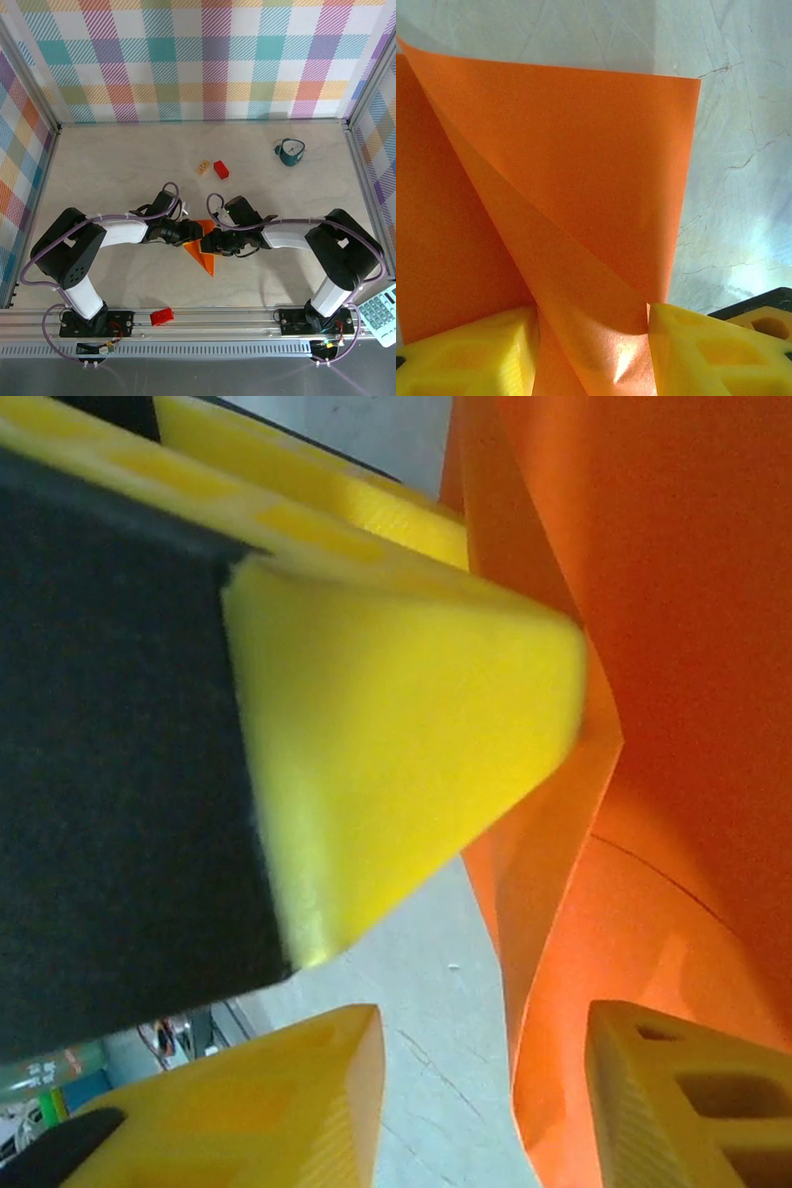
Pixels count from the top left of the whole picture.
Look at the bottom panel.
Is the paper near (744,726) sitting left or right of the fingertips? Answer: Right.
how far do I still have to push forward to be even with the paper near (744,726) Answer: 0.009 m.
